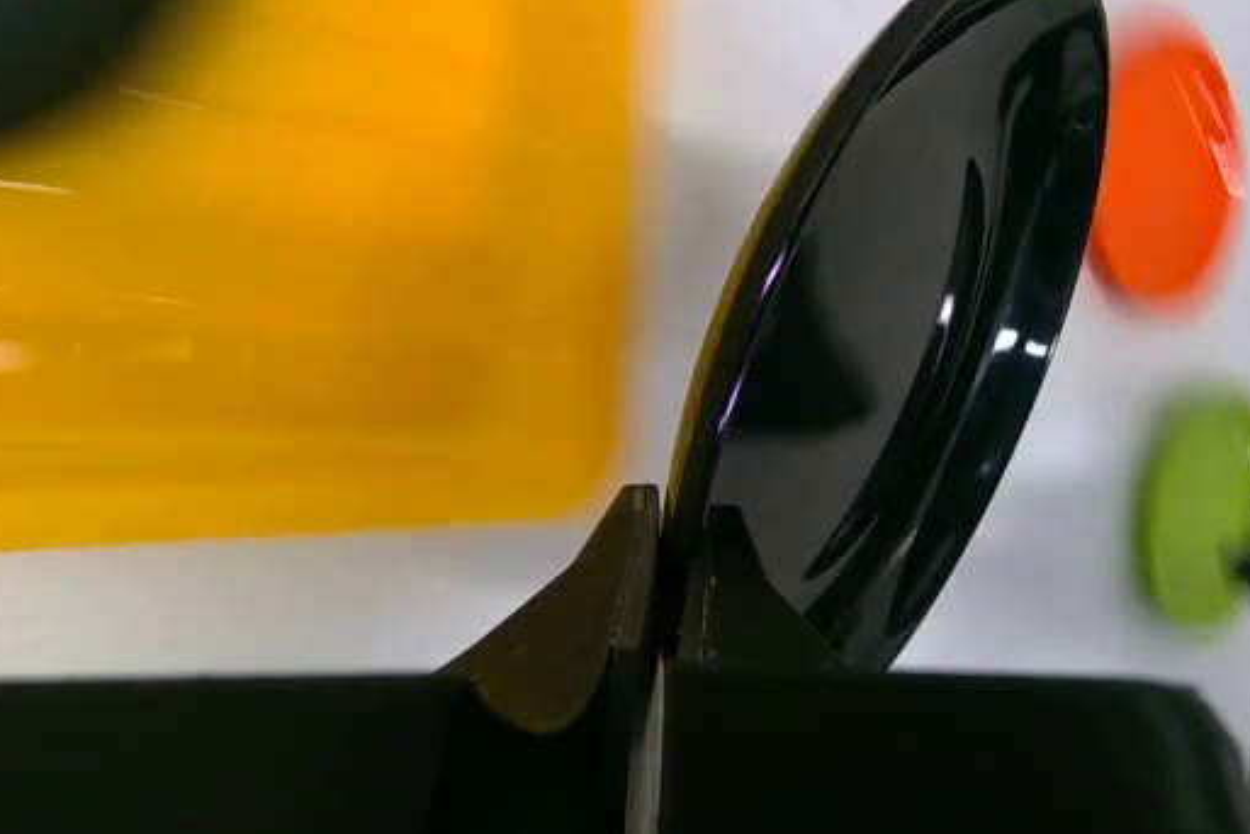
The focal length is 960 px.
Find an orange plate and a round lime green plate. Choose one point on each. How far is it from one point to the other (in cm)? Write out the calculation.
Orange plate: pixel (1168, 205), depth ≈ 52.2 cm
Round lime green plate: pixel (1205, 497), depth ≈ 57.5 cm
Difference across the image ≈ 17.2 cm
Depth difference = 57.5 - 52.2 = 5.3 cm
Total distance = √(difference across the image² + depth difference²) = √(17.2² + 5.3²) = 18.0 cm
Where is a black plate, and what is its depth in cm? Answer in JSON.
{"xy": [886, 322], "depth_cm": 18.6}
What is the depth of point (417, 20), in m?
0.266
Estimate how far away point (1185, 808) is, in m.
0.031
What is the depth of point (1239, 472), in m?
0.599
